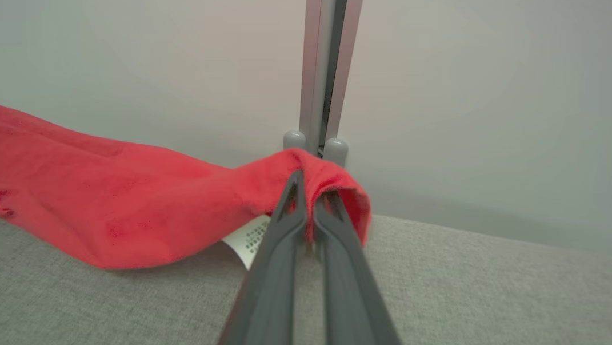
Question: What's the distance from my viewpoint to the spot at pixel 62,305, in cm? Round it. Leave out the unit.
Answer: 14

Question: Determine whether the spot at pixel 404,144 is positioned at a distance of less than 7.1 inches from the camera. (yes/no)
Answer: no

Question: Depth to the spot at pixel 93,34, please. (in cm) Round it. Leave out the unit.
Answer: 43

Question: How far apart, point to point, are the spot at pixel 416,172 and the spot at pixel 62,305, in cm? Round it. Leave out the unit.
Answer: 46

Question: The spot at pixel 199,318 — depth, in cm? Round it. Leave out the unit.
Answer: 14

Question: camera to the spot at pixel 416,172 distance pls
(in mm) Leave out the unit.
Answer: 471

